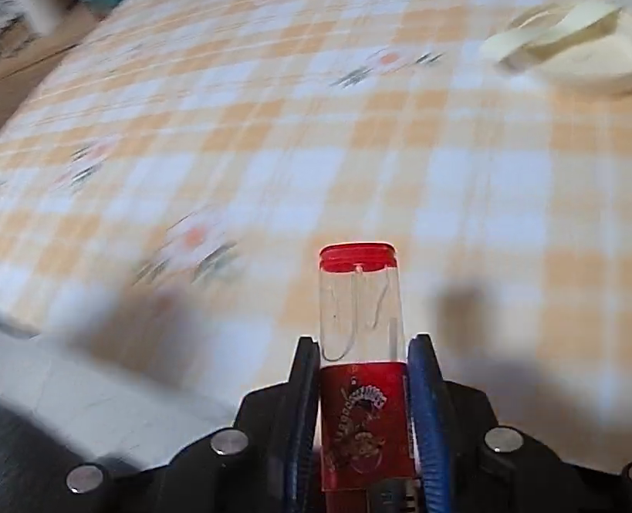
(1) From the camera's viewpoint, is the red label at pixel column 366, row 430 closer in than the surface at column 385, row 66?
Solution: Yes
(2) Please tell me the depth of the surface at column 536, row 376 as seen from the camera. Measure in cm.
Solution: About 14.9 cm from the camera.
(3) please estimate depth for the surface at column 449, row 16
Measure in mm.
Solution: Approximately 297 mm.
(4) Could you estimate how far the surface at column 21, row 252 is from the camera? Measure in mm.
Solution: About 322 mm.
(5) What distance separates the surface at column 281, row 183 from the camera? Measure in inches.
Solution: The camera is 9.9 in from the surface at column 281, row 183.
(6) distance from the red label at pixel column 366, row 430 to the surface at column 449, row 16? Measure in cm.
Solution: Estimated: 29.4 cm.
